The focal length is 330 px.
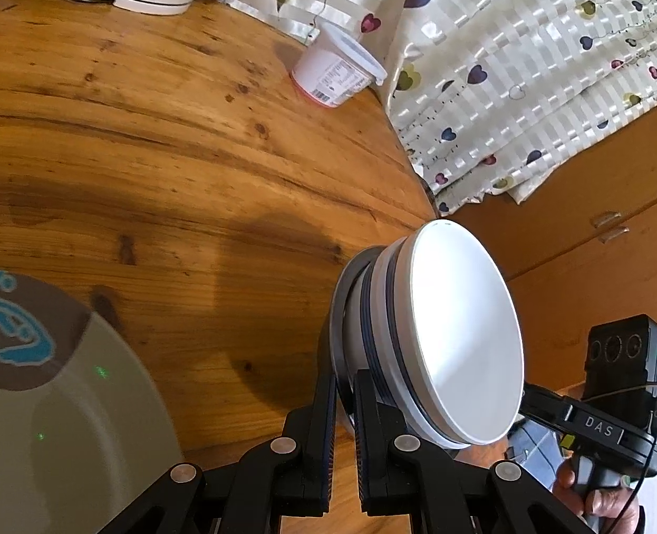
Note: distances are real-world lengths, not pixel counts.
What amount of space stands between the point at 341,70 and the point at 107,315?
37.4cm

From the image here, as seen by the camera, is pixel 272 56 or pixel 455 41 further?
pixel 455 41

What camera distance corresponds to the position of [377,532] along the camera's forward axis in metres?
0.169

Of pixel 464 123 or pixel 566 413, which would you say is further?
pixel 464 123

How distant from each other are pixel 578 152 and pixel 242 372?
1.148 meters

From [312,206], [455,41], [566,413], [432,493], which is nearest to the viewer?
[432,493]

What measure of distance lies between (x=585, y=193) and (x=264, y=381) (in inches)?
42.61

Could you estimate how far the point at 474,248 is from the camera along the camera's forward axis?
0.175 m

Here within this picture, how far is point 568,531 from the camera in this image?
0.034m

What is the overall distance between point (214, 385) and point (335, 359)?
0.077 m

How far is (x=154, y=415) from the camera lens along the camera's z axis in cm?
10.3

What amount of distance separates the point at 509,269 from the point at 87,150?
1.096 meters

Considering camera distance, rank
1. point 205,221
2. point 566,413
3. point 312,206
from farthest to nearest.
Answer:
point 312,206
point 205,221
point 566,413

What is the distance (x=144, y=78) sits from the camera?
0.214m

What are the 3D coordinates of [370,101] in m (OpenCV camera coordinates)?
(0.079, -0.333, 0.585)

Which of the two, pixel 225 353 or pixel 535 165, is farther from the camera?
pixel 535 165

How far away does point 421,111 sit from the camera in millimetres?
717

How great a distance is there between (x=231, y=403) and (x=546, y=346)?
3.311 feet

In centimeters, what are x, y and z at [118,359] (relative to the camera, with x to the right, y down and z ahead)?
(-8.2, 3.4, 10.3)

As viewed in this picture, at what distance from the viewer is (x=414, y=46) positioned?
502 millimetres

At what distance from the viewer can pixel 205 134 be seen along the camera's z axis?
0.776ft

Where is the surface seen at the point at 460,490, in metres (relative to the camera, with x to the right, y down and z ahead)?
(0.029, 0.049, 0.055)

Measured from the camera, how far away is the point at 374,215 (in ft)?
1.173
